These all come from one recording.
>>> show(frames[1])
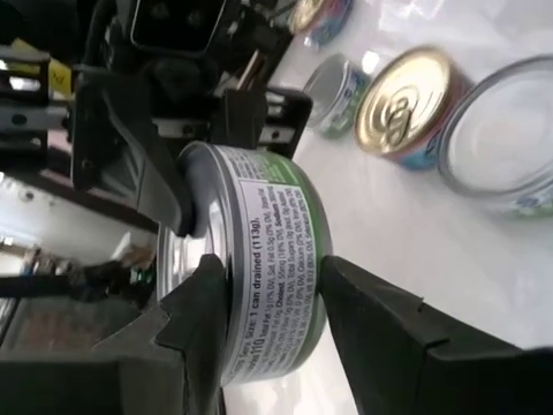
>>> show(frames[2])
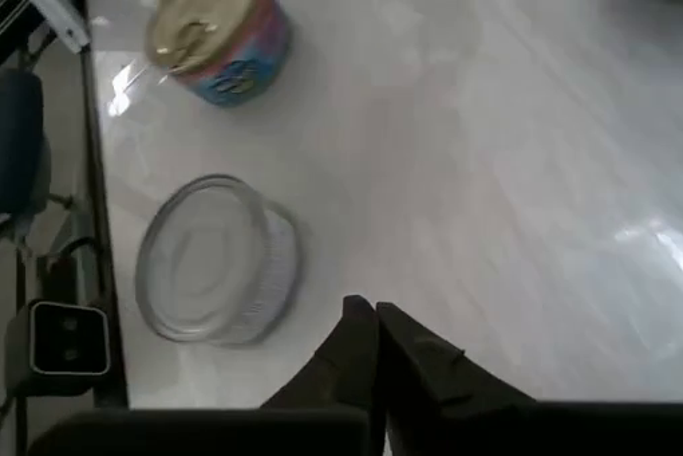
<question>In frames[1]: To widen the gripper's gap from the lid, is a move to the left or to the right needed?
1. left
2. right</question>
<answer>1.</answer>
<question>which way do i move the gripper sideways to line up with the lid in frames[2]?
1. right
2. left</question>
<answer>2.</answer>
